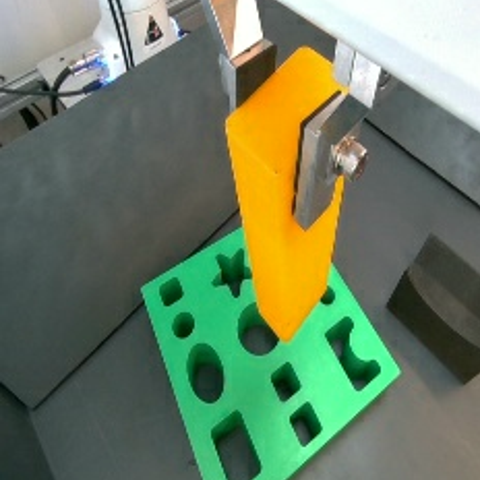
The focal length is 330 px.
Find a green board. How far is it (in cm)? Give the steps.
Pixel: (255, 406)
Edge pixels: (180, 408), (352, 300)
Size in pixels = √((352 − 180)² + (408 − 300)²) = 203 px
True size ≈ 22.3 cm
Depth = focal length × true size ÷ size in pixels = 330 × 22.3 ÷ 203 = 36.3 cm
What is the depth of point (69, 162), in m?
0.39
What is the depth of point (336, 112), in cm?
11.4
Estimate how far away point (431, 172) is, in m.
0.58
